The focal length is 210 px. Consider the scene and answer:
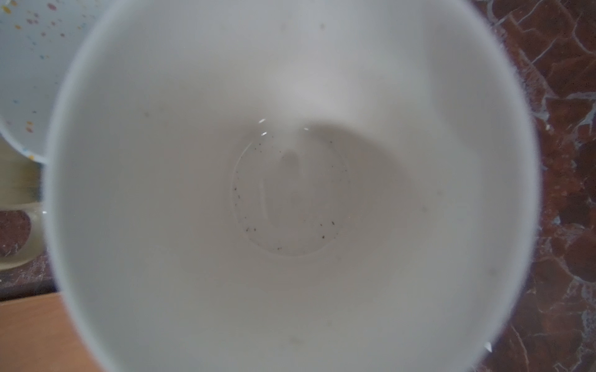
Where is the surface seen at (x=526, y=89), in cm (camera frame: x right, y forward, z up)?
(19.4, 17.2, 7.6)

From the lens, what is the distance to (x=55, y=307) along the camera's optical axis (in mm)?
200

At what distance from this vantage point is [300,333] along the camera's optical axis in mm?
72

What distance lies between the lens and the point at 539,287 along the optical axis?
0.168m

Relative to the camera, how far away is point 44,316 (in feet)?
0.661

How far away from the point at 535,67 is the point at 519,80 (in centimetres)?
1.9

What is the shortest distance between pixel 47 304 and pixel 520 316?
0.420 m

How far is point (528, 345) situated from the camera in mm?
167

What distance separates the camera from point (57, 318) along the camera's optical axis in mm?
200

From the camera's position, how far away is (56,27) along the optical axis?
11.7 centimetres

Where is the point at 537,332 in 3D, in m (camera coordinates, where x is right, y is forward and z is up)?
(0.198, 0.167, -0.108)

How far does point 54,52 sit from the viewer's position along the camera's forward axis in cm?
12.2

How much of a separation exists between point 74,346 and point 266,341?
9.94 inches

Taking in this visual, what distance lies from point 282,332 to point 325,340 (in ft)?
0.050

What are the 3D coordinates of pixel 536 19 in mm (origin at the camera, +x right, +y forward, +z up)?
(202, 172, 129)

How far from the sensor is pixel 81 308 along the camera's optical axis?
0.051 m

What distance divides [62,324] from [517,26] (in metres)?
0.475
